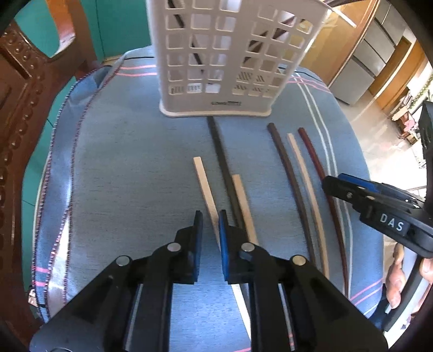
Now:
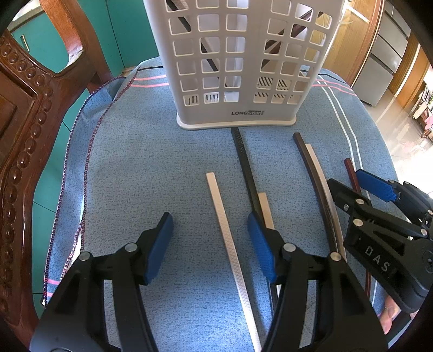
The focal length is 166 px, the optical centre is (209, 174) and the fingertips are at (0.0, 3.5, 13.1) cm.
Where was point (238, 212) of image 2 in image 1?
[217, 191]
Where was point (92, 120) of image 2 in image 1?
[78, 106]
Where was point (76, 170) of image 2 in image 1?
[61, 155]
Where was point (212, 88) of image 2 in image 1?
[196, 80]
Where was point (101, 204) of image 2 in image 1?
[88, 186]
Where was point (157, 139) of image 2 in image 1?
[140, 125]
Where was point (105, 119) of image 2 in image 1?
[92, 104]
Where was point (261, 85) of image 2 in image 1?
[240, 79]
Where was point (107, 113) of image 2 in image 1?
[94, 99]
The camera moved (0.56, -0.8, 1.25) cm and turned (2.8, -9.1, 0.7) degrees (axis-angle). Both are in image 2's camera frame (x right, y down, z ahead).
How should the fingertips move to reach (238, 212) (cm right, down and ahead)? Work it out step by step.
Same point in image 1: (217, 191)
Lens distortion: small
Without the rotation = (217, 191) rotated by (-2.8, 9.1, -0.7) degrees = (244, 199)
Shift in y = 199 − 212 = -13 px
Pixels from centre = 199 − 174 = 25 px
Depth = (focal length × move down − pixels from centre × move ahead) / shift = (166 × (-0.8) − 25 × 1.25) / (-13) = (-132.8 − 31.25) / (-13) = -164.05 / (-13) = 12.6 cm
Right of the camera = (x − centre x) × depth / focal length = (238 − 209) × 12.6 / 166 = 2.2 cm
Down from the camera = (y − centre y) × depth / focal length = (212 − 174) × 12.6 / 166 = 2.9 cm
Offset = (right, down, depth) − fingertips = (2.2, 2.9, 12.6) − (0.0, 3.5, 13.1) = (2.2, -0.6, -0.5) cm
Is that point where the fingertips would close? maybe
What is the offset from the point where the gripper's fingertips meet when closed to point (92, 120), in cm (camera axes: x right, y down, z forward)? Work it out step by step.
Same point in image 1: (78, 106)
Lens distortion: too large to triangulate
Depth by eye ≈ 15.8 cm
Right of the camera ≈ -14.2 cm
Down from the camera ≈ -6.6 cm
Offset = (right, down, depth) − fingertips = (-14.2, -6.6, 15.8) − (0.0, 3.5, 13.1) = (-14.2, -10.1, 2.7) cm
Is that point where the fingertips would close? no
